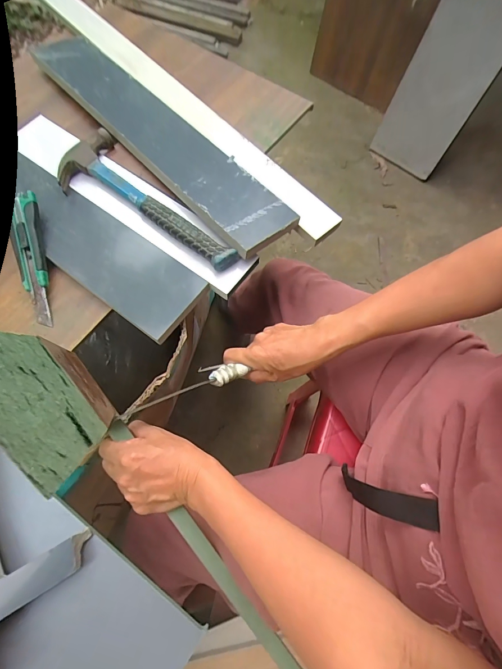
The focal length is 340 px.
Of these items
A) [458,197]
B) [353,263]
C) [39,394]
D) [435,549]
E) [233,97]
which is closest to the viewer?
[39,394]

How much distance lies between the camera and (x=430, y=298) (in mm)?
336

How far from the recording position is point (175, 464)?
0.340 meters

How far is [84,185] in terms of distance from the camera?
0.460 meters

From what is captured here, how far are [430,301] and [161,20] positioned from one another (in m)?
2.377

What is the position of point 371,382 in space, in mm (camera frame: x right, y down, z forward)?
(152, 60, 428)

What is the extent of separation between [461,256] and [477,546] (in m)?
0.253

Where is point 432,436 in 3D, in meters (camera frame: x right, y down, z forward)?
(0.155, 0.087, 0.291)

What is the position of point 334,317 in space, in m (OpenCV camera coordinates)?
(0.093, -0.019, 0.377)

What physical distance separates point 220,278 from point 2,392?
0.302 metres

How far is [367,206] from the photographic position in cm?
128.8

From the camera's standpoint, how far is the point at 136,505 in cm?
33.6

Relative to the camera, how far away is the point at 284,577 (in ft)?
0.797

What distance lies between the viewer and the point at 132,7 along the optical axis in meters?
1.814

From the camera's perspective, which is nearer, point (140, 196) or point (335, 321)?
point (335, 321)

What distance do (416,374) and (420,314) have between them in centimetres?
8.7

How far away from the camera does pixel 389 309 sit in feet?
1.152

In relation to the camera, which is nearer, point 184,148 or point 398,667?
point 398,667

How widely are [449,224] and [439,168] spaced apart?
0.857 ft

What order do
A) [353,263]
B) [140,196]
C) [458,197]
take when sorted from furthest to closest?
1. [458,197]
2. [353,263]
3. [140,196]

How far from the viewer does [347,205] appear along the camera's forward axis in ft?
4.201

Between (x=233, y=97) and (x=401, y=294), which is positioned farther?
(x=233, y=97)

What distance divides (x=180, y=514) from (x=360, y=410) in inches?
9.68
